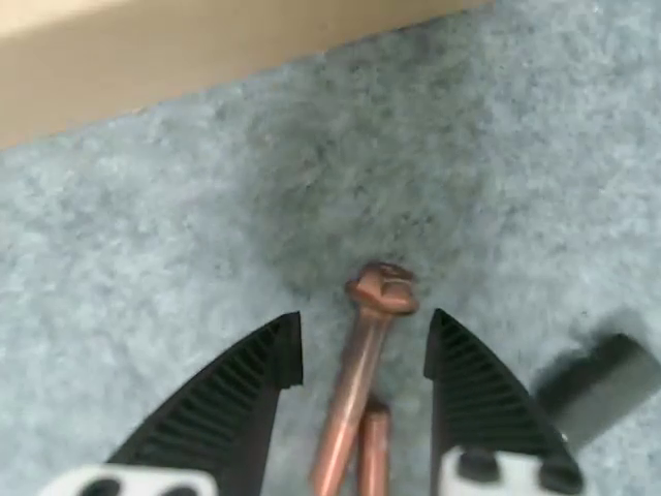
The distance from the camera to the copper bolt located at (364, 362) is 13.0 centimetres.
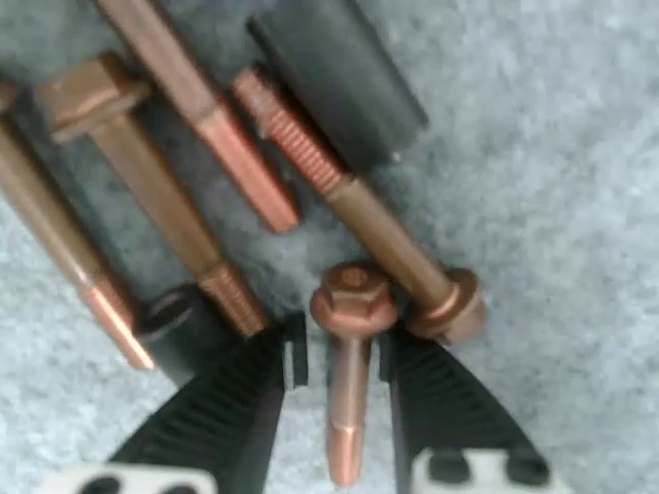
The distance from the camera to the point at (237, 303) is 10.6 centimetres.
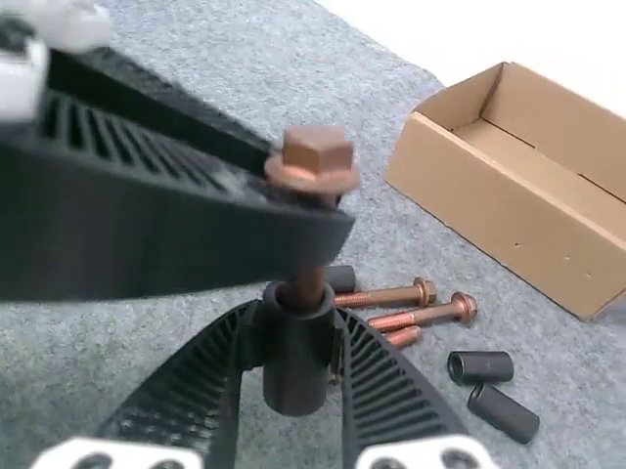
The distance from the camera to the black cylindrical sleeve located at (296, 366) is 12.1 centimetres.
